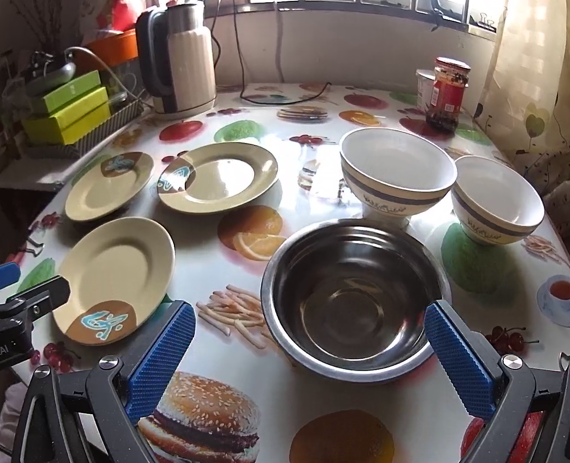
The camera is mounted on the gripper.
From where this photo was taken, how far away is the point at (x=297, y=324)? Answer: 0.188 meters
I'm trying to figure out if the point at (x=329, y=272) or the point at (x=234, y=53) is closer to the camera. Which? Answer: the point at (x=329, y=272)
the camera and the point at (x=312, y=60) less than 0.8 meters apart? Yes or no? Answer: yes
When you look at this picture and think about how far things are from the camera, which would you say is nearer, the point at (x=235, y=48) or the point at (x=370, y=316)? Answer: the point at (x=370, y=316)
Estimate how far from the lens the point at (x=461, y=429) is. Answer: 0.123 meters
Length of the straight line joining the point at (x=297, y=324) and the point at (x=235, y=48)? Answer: 0.714 meters
